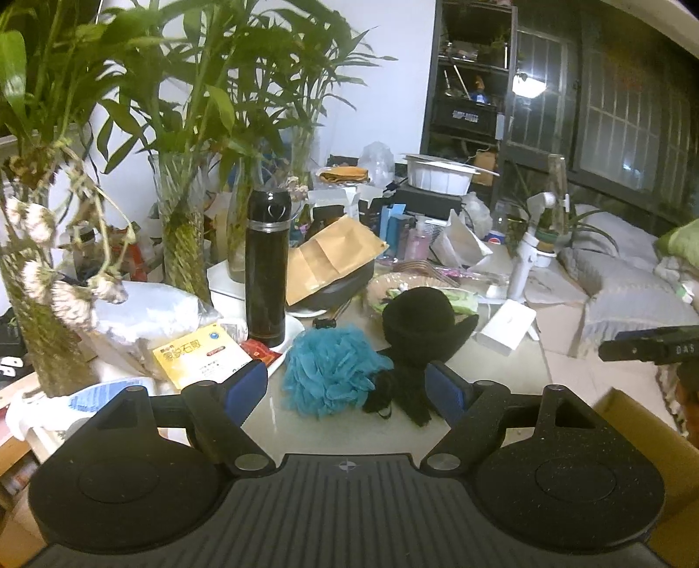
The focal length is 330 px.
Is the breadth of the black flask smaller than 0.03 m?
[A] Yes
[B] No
B
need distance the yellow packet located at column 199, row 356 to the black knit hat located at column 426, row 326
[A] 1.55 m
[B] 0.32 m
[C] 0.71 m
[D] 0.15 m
B
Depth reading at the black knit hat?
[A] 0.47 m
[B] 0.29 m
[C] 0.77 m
A
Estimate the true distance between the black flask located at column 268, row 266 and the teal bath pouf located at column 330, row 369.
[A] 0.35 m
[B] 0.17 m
B
